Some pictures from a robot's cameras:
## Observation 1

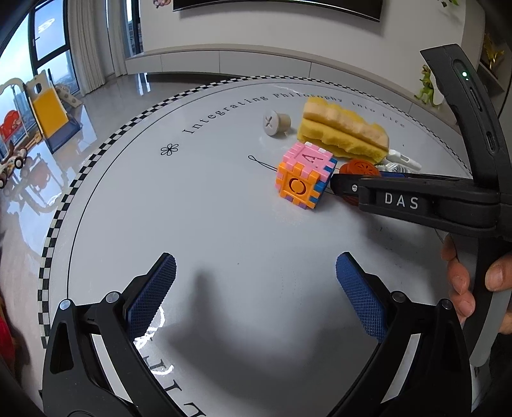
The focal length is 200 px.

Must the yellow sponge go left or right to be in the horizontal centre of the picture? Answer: left
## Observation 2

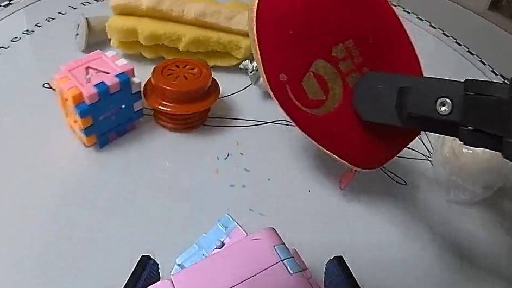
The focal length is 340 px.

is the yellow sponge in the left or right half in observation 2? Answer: left
